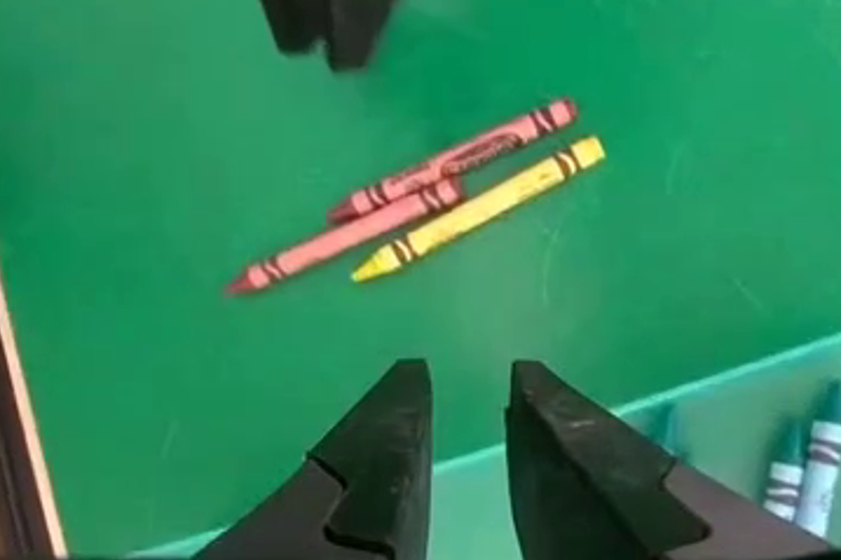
Operator: To get the yellow crayon at [584, 153] more centred, should the arm rotate the camera a bit right?
Robot: yes
Operator: To slide the red crayon at [551, 115] away from the centre of the photo, which side of it should you push on, left or right?
Robot: left
Operator: If this photo were flipped top-to-bottom, on which side of centre would the yellow crayon at [584, 153] be: right or left?
Robot: right
